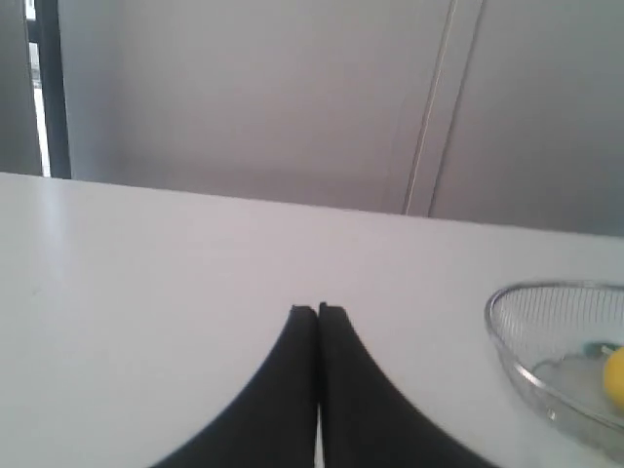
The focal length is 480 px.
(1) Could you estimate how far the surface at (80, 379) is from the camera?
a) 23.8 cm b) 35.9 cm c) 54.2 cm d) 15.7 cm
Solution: b) 35.9 cm
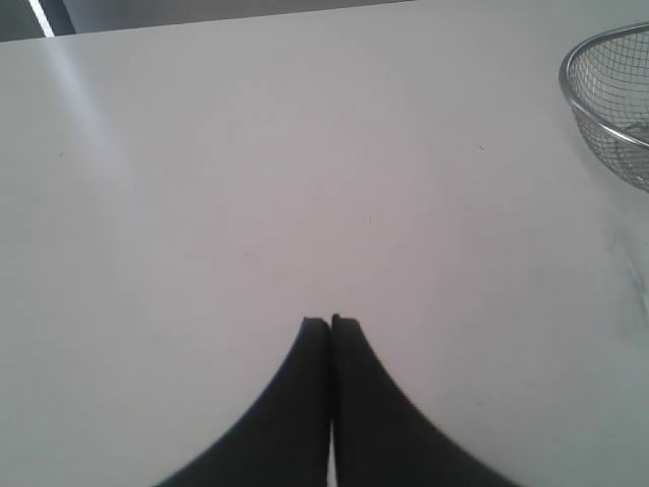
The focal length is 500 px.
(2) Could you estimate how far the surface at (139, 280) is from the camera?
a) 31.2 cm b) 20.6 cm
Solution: a) 31.2 cm
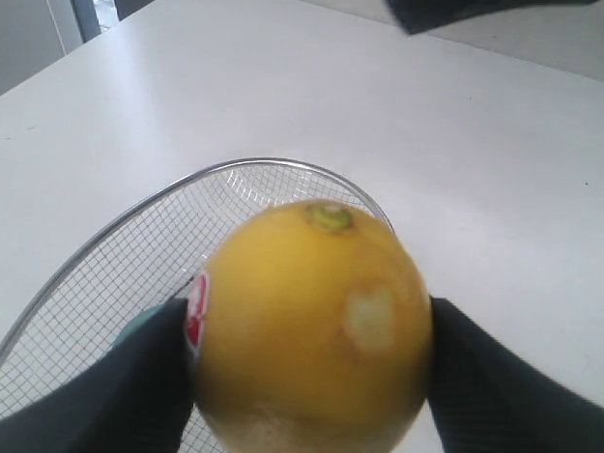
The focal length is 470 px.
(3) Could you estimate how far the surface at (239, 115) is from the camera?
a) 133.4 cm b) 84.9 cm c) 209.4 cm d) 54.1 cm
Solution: d) 54.1 cm
